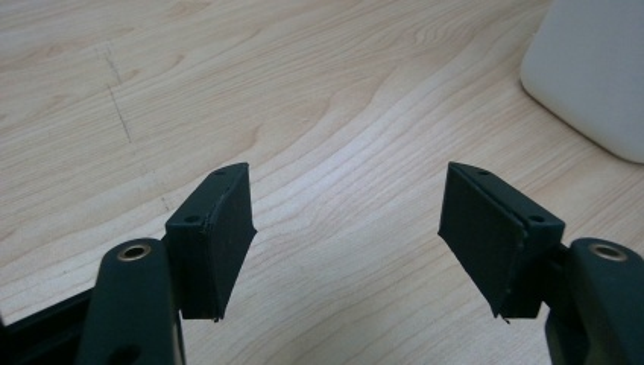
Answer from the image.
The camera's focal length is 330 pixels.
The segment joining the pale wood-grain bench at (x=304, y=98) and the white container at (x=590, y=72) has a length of 16.4 centimeters.
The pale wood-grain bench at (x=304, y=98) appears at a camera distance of 21.6 centimeters.
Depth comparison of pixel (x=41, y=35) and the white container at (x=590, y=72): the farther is pixel (x=41, y=35).
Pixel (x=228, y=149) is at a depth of 19.0 centimeters.
